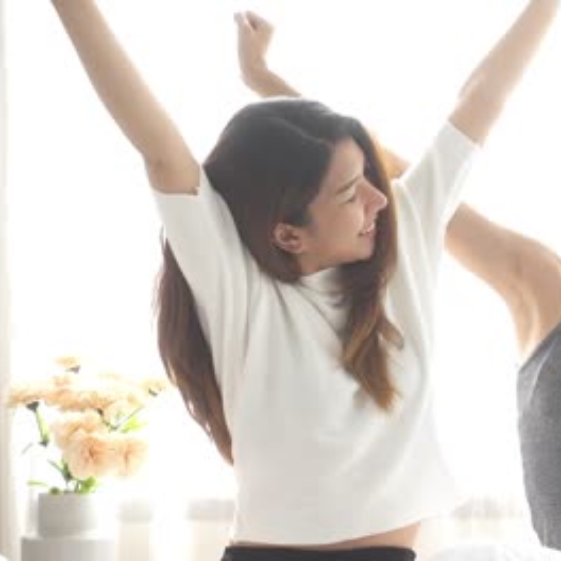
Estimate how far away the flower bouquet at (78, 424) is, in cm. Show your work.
Endpoints: (10, 389), (165, 389)
True span: about 28.3 cm
Apparent span = 165 - 10 = 155 px
Focal length: about 1500 px
Depth = focal length * true span / apparent span = 1500 * 28.3 / 155 = 273.9 cm
